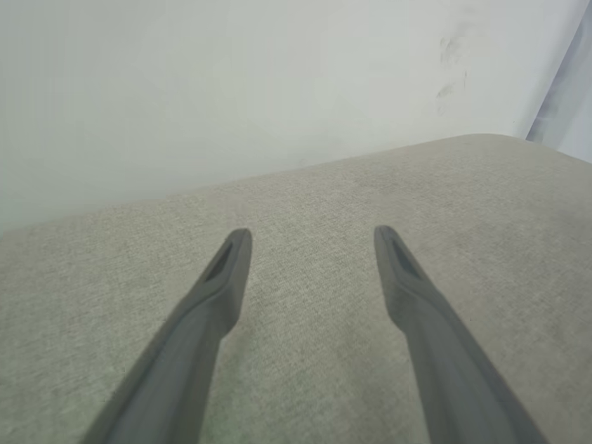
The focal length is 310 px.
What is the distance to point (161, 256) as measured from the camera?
0.620 ft

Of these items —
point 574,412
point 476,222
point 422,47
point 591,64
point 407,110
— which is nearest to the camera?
point 574,412

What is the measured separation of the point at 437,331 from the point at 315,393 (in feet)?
0.243

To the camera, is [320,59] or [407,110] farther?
[407,110]

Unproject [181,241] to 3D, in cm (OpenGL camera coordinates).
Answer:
(-7.1, -1.2, -20.2)

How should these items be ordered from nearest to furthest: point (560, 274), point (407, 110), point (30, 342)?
point (30, 342)
point (560, 274)
point (407, 110)

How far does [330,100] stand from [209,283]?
0.480 meters

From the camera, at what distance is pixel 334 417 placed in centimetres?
11.5

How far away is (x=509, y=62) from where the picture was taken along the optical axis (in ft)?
2.182

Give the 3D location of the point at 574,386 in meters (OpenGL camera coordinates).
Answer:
(0.123, -0.074, -0.123)

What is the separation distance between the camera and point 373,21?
0.463m

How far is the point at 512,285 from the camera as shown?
172 mm

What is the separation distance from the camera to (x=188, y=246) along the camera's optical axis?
0.197 metres

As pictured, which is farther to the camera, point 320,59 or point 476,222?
point 320,59

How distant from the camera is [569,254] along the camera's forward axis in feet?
0.648

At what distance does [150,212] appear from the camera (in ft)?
0.771

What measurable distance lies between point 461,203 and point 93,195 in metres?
0.421

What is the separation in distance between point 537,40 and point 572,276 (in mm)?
798

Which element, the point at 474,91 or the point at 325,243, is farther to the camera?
the point at 474,91

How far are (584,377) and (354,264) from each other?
121 millimetres

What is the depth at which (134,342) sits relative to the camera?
14.0 centimetres

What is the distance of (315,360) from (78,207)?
394mm

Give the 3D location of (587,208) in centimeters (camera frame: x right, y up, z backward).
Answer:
(26.9, 1.2, -25.6)
